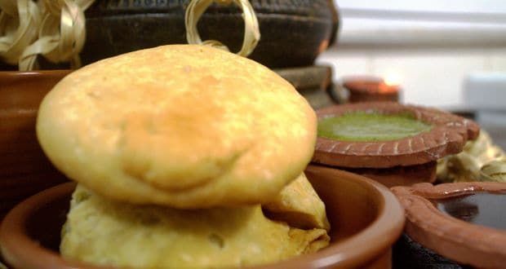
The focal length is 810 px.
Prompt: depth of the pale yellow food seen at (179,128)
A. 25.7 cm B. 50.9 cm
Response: A

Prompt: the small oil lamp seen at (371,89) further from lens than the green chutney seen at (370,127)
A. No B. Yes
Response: B

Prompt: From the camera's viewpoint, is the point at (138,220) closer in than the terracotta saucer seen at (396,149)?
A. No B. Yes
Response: B

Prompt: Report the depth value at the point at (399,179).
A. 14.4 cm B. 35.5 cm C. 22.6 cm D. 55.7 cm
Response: B

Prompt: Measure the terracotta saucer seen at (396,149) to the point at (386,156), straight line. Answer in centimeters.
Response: 0.7 cm.

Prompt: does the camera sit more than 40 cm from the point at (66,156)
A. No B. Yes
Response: A

